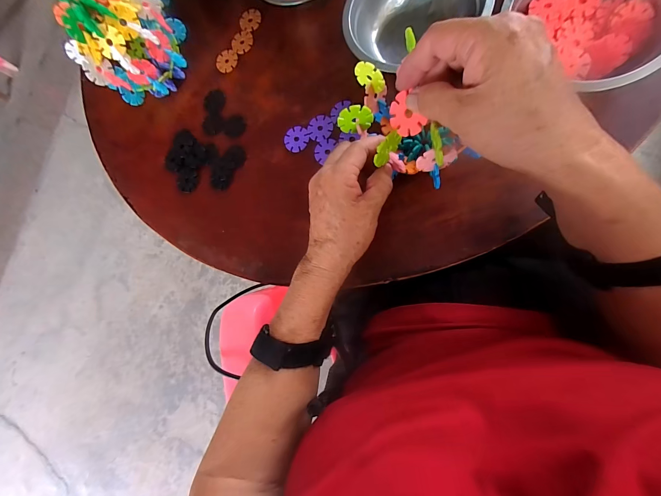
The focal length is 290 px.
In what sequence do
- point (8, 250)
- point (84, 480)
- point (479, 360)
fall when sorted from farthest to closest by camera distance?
point (8, 250) → point (84, 480) → point (479, 360)

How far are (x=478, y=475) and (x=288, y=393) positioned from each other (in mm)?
149

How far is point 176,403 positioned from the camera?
0.977 m

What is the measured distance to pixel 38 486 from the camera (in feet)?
3.386

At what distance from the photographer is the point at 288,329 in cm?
24.9

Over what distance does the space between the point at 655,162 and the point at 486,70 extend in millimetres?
878

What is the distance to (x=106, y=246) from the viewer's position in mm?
1091

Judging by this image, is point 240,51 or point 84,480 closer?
point 240,51

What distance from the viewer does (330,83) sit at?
0.361m

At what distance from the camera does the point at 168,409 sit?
98.1cm

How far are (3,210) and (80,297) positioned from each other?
506 mm

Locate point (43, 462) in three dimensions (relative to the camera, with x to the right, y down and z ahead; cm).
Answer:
(-100.6, 75.0, 101.8)

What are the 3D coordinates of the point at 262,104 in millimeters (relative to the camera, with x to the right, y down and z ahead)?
(-88, -185, 375)

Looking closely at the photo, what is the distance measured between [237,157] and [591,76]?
382 mm

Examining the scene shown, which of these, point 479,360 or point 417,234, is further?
point 417,234

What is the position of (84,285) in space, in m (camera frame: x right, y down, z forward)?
(-0.908, 0.138, 1.073)

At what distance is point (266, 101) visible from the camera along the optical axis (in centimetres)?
37.4

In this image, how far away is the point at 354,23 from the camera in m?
0.320

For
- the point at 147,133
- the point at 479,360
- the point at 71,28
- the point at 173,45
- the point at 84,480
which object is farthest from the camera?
the point at 84,480

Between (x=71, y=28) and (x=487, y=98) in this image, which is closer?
(x=487, y=98)

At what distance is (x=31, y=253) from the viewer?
1.113 meters

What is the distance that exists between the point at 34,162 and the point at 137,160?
3.964 feet

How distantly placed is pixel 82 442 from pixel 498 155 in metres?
1.490
